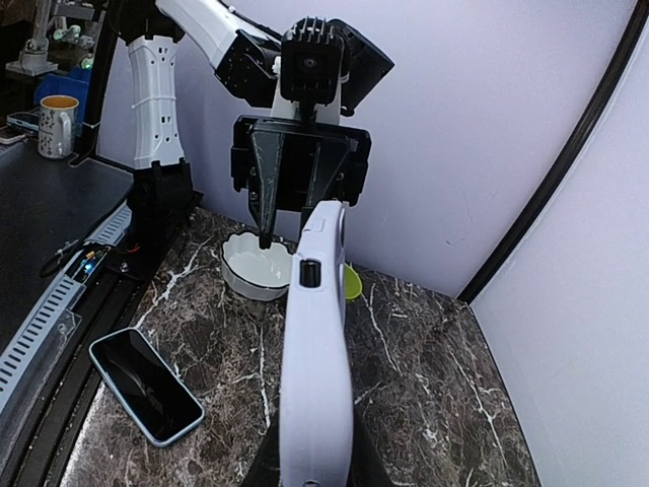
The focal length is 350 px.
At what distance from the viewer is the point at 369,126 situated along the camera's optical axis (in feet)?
2.154

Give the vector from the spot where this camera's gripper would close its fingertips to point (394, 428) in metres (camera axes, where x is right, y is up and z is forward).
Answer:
(0.115, -0.215, 0.352)

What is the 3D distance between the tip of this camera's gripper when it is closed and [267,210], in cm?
13.2

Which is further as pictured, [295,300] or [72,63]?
[72,63]

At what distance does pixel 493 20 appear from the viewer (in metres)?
0.527

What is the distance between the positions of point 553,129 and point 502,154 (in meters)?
0.153

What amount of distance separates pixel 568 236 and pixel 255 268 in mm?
662

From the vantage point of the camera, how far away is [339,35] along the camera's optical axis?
17.9 centimetres

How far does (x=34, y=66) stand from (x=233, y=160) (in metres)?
1.164

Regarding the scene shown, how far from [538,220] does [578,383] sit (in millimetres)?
404

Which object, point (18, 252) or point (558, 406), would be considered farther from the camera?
point (558, 406)

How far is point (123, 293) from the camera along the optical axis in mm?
437

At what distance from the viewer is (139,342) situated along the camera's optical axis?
14.99 inches

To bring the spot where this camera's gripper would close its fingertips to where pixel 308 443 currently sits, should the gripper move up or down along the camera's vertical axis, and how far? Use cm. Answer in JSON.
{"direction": "up", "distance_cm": 1.9}

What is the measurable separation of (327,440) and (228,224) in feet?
2.167

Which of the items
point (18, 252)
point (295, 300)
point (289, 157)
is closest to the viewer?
point (295, 300)

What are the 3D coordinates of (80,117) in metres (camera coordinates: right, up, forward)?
(-0.505, 0.273, 0.598)

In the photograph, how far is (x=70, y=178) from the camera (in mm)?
567

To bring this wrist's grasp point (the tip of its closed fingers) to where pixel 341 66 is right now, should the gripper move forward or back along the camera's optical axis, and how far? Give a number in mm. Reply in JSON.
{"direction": "forward", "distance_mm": 94}

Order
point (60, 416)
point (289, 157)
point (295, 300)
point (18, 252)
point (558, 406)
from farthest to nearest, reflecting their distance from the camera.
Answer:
point (558, 406) > point (18, 252) > point (60, 416) > point (289, 157) > point (295, 300)

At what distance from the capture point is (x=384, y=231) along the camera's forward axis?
78.4 centimetres

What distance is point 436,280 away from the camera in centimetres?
86.2

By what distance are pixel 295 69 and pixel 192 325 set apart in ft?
1.233

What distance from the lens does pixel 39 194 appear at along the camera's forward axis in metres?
0.492

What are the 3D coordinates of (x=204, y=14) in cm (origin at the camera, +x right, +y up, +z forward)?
(-12.6, 26.1, 32.3)

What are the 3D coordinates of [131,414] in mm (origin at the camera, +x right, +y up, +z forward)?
(-196, -182, 305)

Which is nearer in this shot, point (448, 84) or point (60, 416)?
point (60, 416)
